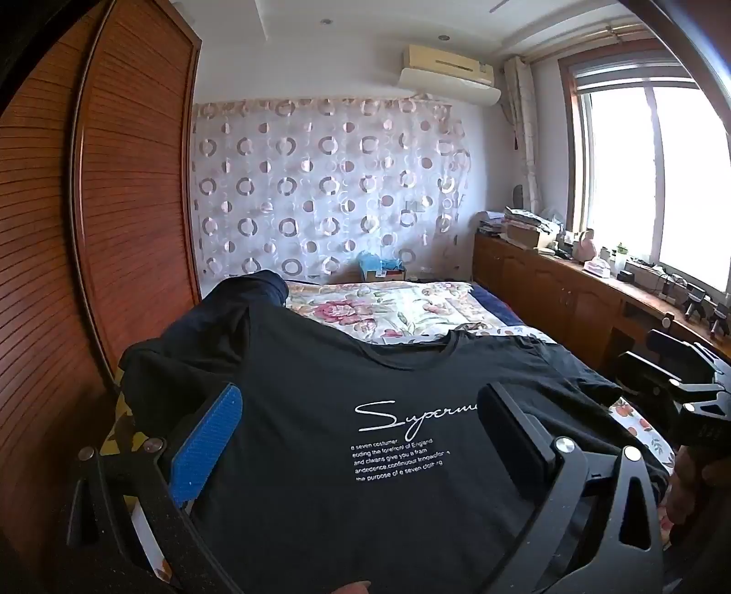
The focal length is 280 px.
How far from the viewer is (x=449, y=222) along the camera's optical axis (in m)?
2.066

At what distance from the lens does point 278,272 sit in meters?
2.024

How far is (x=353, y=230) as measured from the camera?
2.014 meters

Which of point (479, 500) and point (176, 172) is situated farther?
point (176, 172)

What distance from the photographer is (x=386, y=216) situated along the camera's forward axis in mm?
2013

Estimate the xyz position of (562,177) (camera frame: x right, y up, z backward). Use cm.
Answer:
(145.1, 92.9, -147.8)

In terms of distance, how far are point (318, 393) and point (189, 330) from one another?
192 mm

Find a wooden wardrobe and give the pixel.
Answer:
(128, 183)

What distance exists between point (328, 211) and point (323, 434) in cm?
185.7

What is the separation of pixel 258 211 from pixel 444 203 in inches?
54.63

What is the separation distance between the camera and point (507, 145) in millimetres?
1884

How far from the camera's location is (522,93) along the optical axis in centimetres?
141.8

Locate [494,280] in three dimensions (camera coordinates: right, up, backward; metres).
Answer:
(1.015, 0.204, -1.950)

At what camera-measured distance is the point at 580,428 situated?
0.816 ft

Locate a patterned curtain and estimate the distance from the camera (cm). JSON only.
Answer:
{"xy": [320, 183], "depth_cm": 184.4}

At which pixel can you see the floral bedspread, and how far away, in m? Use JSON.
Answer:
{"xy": [389, 311], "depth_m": 1.224}

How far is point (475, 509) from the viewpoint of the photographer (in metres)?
0.186

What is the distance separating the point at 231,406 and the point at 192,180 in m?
2.153

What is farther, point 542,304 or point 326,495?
point 542,304

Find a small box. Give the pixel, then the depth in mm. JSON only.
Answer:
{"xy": [382, 274], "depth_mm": 1953}

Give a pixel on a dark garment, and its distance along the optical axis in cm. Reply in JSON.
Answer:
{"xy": [238, 297], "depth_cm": 37.9}

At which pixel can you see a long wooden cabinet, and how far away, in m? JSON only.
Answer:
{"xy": [571, 288], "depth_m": 1.235}

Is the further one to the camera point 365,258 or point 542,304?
point 365,258
